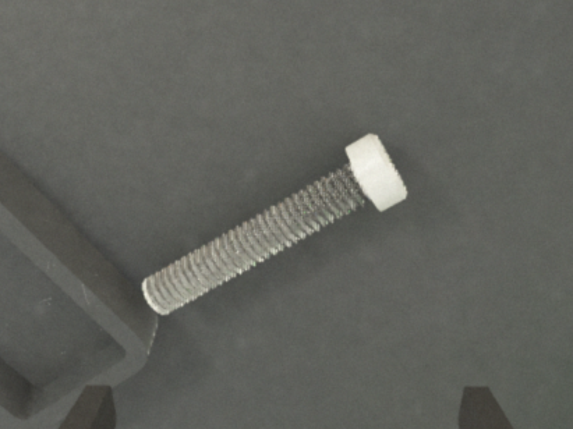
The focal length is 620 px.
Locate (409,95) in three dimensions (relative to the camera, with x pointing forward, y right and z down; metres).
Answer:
(0.211, 0.042, -0.040)

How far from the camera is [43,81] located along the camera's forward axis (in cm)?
21.0

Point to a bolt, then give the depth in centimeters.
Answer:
[280, 226], 21.1 centimeters

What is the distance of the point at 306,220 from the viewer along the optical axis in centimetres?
20.9

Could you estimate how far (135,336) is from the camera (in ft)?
0.738

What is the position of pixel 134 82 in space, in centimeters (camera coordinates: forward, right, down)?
(21.0, -5.0, -4.3)

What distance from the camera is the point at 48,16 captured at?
0.201 metres

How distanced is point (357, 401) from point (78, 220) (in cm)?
14.0

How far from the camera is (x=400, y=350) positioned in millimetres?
256

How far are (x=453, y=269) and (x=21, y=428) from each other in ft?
0.600

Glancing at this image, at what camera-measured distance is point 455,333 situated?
9.94 inches

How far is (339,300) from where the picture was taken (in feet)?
0.805

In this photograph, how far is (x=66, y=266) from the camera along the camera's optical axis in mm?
213
